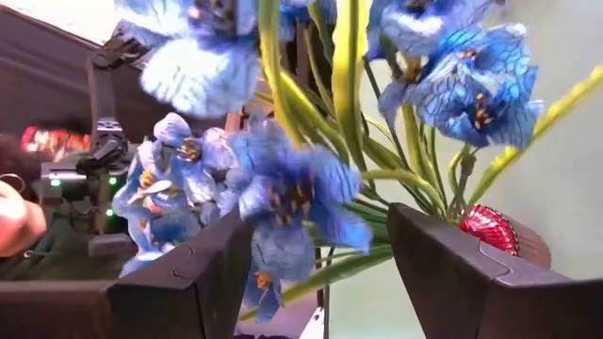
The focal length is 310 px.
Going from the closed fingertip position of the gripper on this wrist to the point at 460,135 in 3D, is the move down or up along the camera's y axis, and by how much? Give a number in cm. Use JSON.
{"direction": "up", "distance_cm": 2.8}

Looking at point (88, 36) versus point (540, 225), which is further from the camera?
point (88, 36)

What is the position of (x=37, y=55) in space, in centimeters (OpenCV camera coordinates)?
(-178.6, -75.5, 205.3)

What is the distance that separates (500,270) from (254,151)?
0.069m

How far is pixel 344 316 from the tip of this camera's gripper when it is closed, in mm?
325

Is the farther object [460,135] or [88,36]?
[88,36]

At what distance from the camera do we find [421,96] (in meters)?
0.092

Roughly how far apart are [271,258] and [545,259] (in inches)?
10.02

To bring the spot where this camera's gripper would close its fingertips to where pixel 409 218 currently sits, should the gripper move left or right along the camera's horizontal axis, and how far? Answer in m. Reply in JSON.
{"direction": "right", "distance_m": 0.022}

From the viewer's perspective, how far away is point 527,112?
0.086m

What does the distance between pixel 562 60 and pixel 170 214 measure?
0.357m

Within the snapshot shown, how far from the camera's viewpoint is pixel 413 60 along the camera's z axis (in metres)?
0.092

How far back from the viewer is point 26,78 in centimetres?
201.2

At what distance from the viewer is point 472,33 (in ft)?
0.284

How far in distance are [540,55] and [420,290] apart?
0.326 meters

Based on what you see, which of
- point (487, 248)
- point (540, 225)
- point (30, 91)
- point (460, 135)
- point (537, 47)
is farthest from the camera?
point (30, 91)

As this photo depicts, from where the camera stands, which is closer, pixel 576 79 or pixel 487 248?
pixel 487 248

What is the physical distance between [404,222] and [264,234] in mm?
44

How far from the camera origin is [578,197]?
0.810ft

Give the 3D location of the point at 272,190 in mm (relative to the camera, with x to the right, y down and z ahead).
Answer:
(-8, 7, 93)

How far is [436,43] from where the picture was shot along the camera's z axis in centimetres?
8.8

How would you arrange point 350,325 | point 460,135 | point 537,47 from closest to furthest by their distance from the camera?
point 460,135
point 537,47
point 350,325

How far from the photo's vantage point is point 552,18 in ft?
0.977

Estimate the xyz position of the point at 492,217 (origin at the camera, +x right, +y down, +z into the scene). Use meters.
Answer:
(0.136, 0.036, 0.215)

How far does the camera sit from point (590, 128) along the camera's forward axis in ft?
0.831

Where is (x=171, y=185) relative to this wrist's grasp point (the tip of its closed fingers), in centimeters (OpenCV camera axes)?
(-6.3, -1.0, 1.5)

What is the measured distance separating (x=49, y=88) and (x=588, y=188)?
8.971 feet
